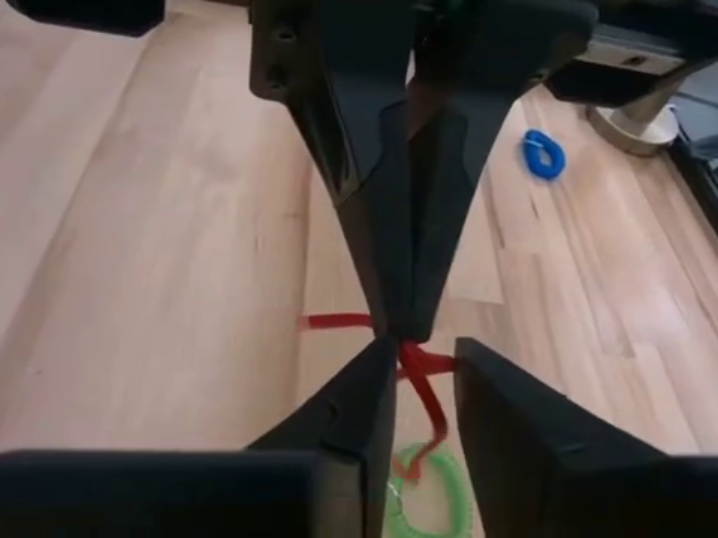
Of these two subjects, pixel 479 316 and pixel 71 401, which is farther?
pixel 479 316

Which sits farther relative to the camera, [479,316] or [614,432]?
[479,316]

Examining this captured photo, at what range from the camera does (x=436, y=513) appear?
9.14 inches

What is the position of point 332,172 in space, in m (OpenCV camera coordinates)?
(-0.006, -0.024, 0.121)

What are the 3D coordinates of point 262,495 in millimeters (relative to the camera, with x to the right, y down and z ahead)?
(-7, 17, 36)

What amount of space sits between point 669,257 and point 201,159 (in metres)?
0.386

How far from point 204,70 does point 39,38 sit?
11.3cm

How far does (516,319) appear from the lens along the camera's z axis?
1.041 feet

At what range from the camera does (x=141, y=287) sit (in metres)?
0.266

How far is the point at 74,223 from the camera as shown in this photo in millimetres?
280

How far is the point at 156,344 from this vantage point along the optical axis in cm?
25.0

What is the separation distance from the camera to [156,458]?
36 mm

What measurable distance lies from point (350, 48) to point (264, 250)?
21.4 centimetres

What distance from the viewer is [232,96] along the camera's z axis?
1.249 ft

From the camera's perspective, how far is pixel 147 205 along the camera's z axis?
29.9 centimetres

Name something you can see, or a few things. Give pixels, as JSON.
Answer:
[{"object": "band", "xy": [419, 380]}]

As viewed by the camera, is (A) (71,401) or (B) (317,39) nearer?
(B) (317,39)

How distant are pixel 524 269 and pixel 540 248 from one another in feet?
0.100
